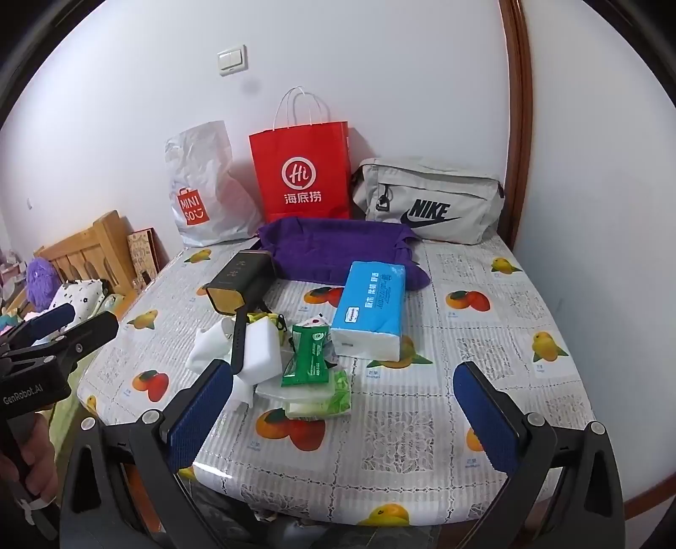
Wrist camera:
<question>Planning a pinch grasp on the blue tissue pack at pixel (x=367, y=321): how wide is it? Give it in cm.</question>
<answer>8.6 centimetres.</answer>
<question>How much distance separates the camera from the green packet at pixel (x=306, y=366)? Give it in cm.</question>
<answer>30.0 centimetres.</answer>
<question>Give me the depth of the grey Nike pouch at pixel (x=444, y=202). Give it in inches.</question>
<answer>21.3 inches.</answer>
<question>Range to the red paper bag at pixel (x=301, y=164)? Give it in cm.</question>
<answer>57.3 centimetres.</answer>
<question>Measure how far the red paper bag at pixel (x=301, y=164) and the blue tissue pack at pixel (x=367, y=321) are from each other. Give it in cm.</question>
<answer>44.0 centimetres.</answer>
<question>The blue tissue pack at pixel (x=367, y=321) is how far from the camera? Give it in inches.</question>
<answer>12.7 inches.</answer>
